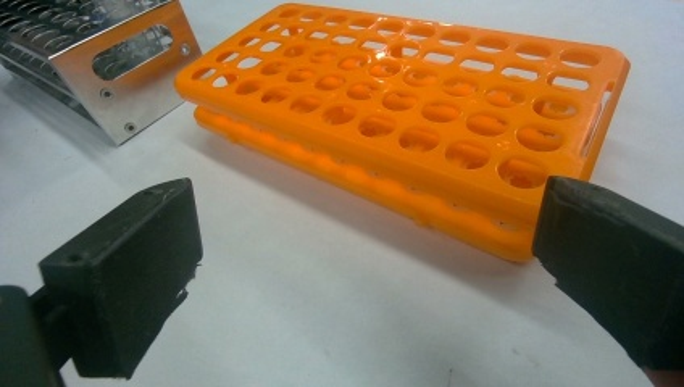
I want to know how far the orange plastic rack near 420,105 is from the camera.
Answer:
17.4 centimeters
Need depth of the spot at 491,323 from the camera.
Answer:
14.9 centimeters
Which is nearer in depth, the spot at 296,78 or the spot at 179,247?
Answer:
the spot at 179,247
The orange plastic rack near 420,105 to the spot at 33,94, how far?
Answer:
40.4 centimeters
